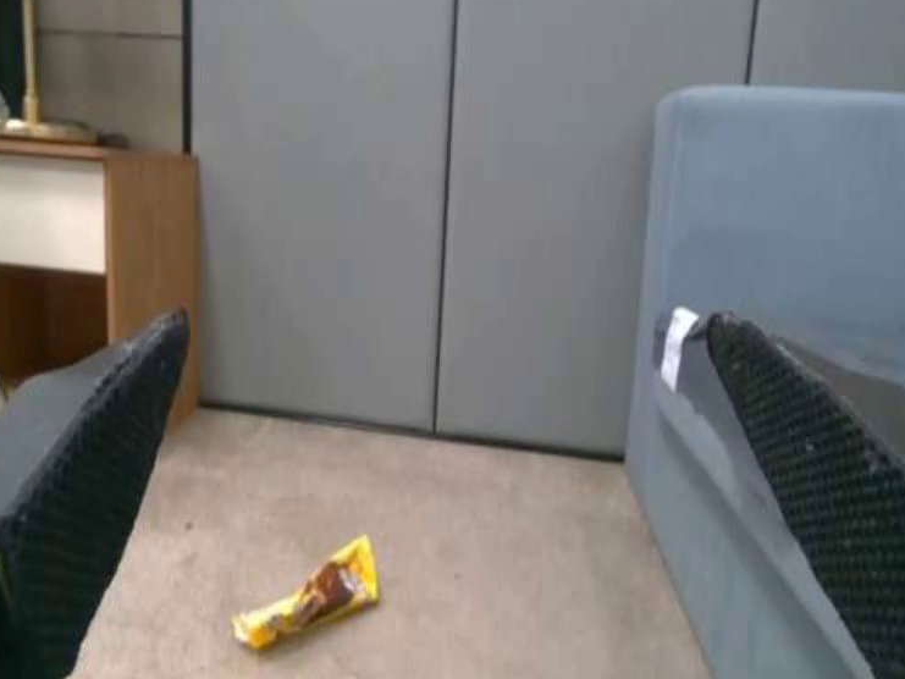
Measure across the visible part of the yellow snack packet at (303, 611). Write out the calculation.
True size ~ 18.9 cm
Edges: (248, 647), (376, 564)
Size in pixels = sqrt((376 - 248)**2 + (647 - 564)**2) = 153 px
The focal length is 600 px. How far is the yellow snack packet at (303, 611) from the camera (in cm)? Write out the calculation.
Distance = focal length * true size / size in pixels = 600 * 18.9 / 153 = 74.1 cm
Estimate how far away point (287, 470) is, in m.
1.161
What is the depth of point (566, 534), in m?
1.011
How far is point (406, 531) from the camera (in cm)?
98.8
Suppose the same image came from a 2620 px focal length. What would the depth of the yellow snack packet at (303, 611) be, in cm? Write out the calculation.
Distance = focal length * true size / size in pixels = 2620 * 18.9 / 153 = 323.6 cm
